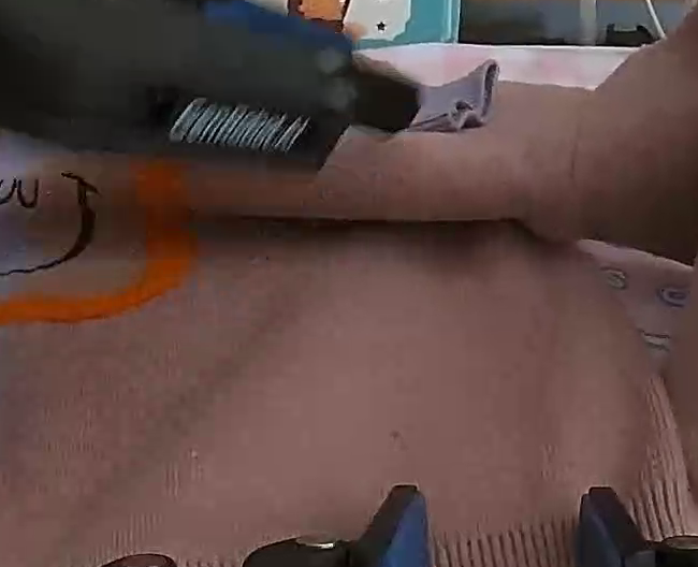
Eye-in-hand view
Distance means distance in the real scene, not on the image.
how far pixel x=126, y=229 from pixel x=502, y=420
A rough figure will do.
16 centimetres
Who's farther from the camera here, pixel x=475, y=142 or pixel x=567, y=8?
Pixel x=567, y=8
Work out how far pixel x=525, y=543 is from pixel x=475, y=142. A rough figure will do.
13 centimetres
How far away does pixel x=362, y=247 sit from the point where this was shot? A rough figure will do.
26 centimetres
